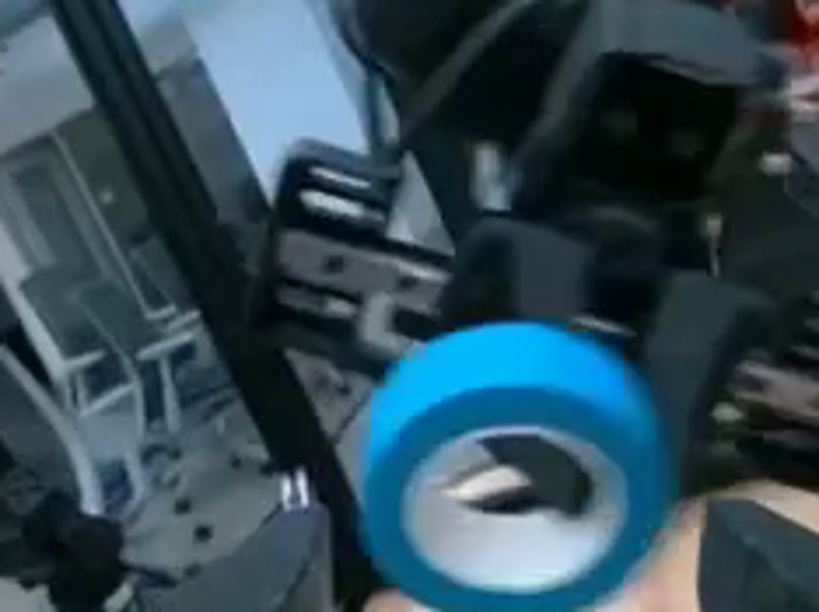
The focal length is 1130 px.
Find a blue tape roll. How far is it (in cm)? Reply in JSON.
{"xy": [512, 379], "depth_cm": 22.0}
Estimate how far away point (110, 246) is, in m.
4.935
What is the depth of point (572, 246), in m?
0.280
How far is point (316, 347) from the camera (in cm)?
32.0
